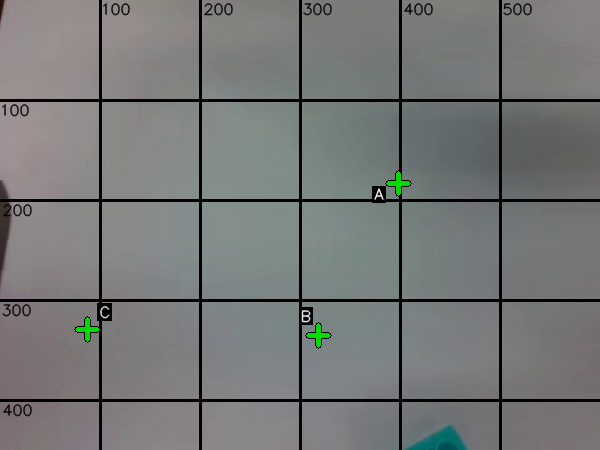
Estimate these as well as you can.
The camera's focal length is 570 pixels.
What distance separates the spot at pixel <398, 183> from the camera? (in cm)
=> The camera's distance to the spot at pixel <398, 183> comes out to 25.8 cm.
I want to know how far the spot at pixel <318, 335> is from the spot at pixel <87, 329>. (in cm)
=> In the real scene, the spot at pixel <318, 335> and the spot at pixel <87, 329> are separated by 9.3 cm, point to point.
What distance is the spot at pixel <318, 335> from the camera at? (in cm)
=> The spot at pixel <318, 335> lies at roughly 22.8 cm from the camera.
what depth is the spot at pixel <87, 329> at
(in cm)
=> Relative to the camera, the spot at pixel <87, 329> sits at a depth of 23.1 cm.
